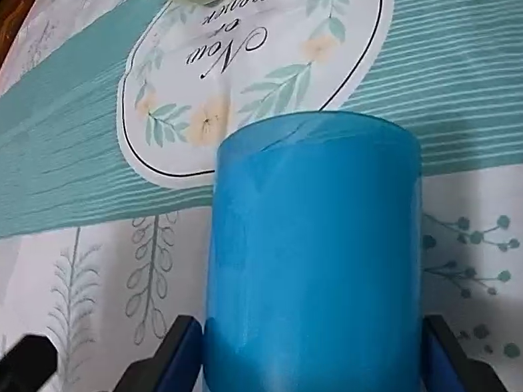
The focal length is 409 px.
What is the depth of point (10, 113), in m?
0.402
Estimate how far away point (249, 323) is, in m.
0.097
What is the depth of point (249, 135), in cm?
10.9
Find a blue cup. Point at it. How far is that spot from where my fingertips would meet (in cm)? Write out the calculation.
Where the fingertips would meet: at (311, 327), depth ≈ 12.9 cm
Blue cup: at (310, 290), depth ≈ 9.4 cm
Forward = object depth - fingertip depth = 9.4 - 12.9 = -3.5 cm
Right of the fingertips ≈ -0.1 cm
Down from the fingertips ≈ -1.9 cm
Total distance = √(forward² + right² + down²) = √((-3.5)² + (-0.1)² + (-1.9)²) = 4.0 cm
